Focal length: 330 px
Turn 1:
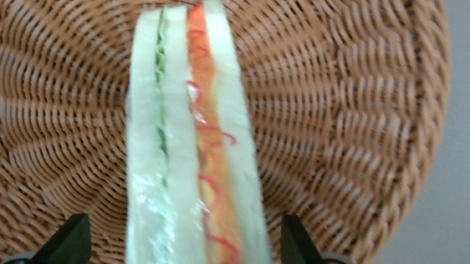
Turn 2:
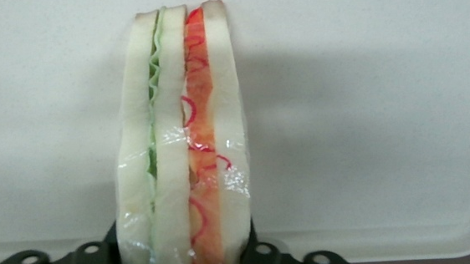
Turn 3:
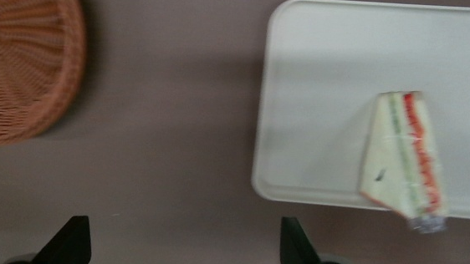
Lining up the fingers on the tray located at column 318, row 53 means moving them 0.141 metres right and 0.088 metres up.
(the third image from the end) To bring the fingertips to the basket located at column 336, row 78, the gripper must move 0.089 metres right, 0.068 metres up and 0.047 metres forward.
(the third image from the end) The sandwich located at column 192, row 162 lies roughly 0.054 metres from the fingertips.
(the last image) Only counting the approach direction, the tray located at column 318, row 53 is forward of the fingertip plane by 0.239 metres.
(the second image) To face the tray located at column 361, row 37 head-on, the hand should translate 0.094 metres right and 0.092 metres up.
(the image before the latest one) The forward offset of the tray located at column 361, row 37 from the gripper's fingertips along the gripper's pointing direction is 0.030 metres.
